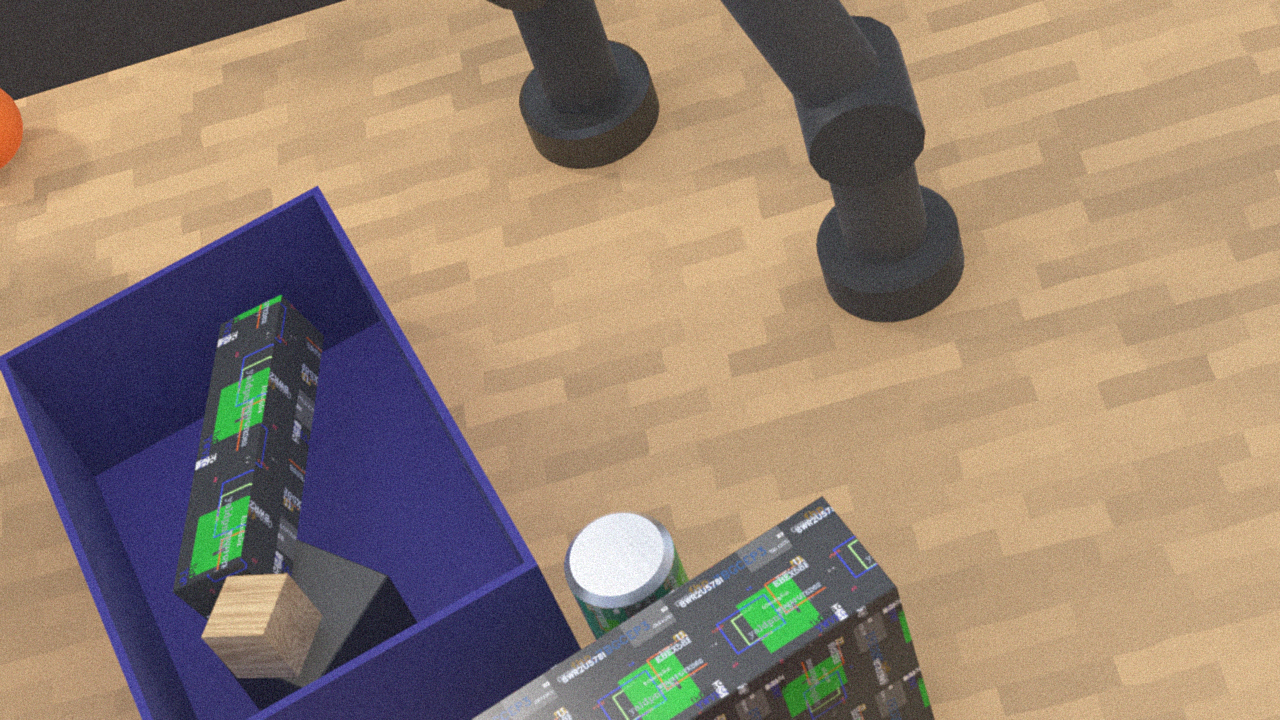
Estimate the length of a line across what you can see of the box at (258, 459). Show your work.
Actual size ~ 5.7 cm
Edge pixels: (198, 449), (305, 468)
Size in the image = sqrt((305 - 198)**2 + (468 - 449)**2) = 109 px
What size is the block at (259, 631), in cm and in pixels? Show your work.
Actual size ~ 5.8 cm
Edge pixels: (241, 677), (283, 574)
Size in the image = sqrt((283 - 241)**2 + (677 - 574)**2) = 111 px
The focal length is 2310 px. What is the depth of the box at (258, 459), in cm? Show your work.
Depth = focal length * actual size / size in the image = 2310 * 5.7 / 109 = 120.8 cm
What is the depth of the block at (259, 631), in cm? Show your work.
Depth = focal length * actual size / size in the image = 2310 * 5.8 / 111 = 120.7 cm
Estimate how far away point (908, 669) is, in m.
1.07
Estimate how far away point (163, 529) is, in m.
1.32
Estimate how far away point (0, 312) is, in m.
1.46
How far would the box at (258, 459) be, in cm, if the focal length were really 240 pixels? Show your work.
Depth = focal length * actual size / size in the image = 240 * 5.7 / 109 = 12.6 cm
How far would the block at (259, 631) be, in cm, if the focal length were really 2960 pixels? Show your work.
Depth = focal length * actual size / size in the image = 2960 * 5.8 / 111 = 154.7 cm
